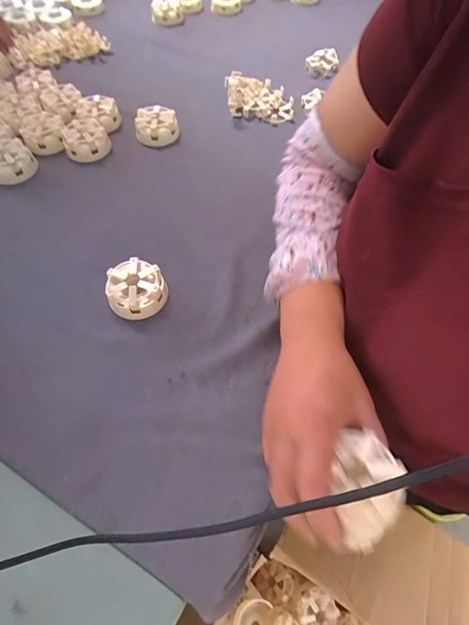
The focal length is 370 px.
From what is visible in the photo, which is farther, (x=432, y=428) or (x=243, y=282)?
(x=243, y=282)

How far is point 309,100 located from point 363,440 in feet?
1.869

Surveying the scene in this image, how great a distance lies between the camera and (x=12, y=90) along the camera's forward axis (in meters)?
0.630

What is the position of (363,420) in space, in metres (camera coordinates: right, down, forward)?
(0.099, 0.083, 0.284)

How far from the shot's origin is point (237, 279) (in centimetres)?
44.2

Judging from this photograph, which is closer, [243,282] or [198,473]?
[198,473]

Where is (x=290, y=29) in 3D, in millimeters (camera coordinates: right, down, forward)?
(130, -652, 853)

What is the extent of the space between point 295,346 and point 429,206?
0.475 ft

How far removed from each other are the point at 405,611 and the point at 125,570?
45.1 cm

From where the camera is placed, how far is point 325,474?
25.9 centimetres

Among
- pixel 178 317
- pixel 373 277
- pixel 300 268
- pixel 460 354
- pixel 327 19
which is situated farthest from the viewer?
pixel 327 19

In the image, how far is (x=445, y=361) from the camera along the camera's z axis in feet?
0.865

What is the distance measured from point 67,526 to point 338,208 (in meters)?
0.378

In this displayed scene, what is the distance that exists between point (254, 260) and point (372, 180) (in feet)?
0.605

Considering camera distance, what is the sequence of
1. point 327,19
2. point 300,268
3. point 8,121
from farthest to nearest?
point 327,19
point 8,121
point 300,268

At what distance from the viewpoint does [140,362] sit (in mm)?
390

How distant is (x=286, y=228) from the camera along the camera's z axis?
0.376 meters

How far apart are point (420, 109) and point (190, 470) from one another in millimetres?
338

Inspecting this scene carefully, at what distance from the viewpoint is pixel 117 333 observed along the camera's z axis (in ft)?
1.351

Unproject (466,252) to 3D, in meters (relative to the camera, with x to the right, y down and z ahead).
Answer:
(0.156, -0.041, 0.249)

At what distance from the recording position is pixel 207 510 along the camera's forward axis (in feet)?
1.030

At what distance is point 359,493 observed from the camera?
19.2 cm

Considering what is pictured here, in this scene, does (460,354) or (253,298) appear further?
(253,298)
